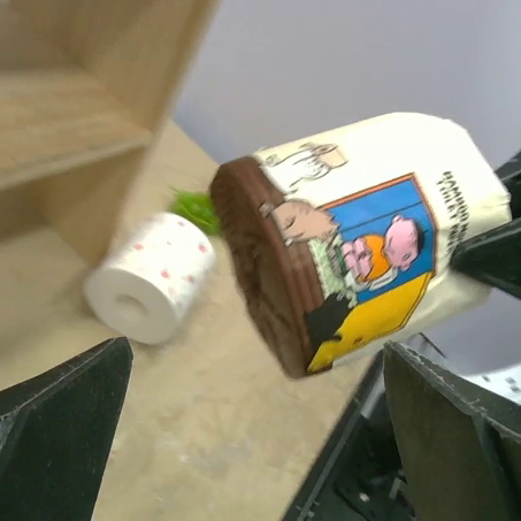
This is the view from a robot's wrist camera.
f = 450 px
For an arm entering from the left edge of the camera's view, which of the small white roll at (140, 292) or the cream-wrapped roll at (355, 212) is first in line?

the small white roll

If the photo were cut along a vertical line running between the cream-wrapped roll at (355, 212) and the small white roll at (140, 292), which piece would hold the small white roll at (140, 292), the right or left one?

left

